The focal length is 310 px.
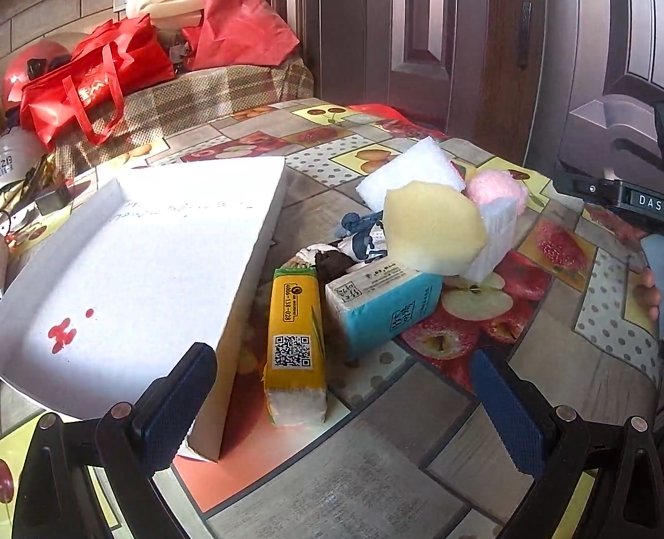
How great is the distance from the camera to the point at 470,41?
1.729 ft

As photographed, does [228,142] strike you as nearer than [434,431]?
No

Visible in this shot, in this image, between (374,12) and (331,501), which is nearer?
(331,501)

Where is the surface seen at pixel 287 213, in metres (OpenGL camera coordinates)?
(-0.046, 0.057, -0.309)

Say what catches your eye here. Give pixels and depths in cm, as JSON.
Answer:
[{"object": "tabletop", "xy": [346, 496], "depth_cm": 12.1}, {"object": "white box", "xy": [138, 277], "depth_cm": 23.3}]

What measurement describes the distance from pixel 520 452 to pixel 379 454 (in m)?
0.092

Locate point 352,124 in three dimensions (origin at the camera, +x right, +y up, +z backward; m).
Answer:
(0.038, 0.277, -0.536)

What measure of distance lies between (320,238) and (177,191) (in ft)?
0.675

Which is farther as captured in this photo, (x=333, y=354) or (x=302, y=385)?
(x=333, y=354)

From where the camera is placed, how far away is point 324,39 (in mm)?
704

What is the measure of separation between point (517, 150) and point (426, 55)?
0.404m

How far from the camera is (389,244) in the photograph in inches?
6.74

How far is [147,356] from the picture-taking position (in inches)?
6.90

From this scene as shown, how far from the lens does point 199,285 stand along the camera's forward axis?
0.744ft

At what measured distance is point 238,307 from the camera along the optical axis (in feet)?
0.576

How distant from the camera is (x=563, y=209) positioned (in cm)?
31.0

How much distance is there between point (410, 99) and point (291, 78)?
35.1 centimetres

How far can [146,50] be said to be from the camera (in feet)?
1.586
